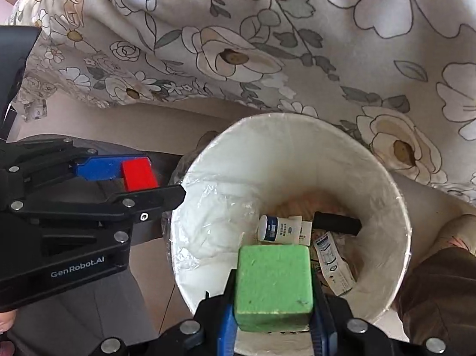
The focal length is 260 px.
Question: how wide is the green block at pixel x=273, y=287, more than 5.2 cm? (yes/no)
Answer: No

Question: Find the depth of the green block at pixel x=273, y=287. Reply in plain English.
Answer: The distance from the camera to the green block at pixel x=273, y=287 is 94 mm.

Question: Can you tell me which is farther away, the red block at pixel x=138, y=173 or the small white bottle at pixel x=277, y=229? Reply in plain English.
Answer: Of the red block at pixel x=138, y=173 and the small white bottle at pixel x=277, y=229, the more remote from the camera is the small white bottle.

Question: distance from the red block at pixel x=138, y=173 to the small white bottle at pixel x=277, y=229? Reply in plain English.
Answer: The 3D distance between the red block at pixel x=138, y=173 and the small white bottle at pixel x=277, y=229 comes to 306 mm.

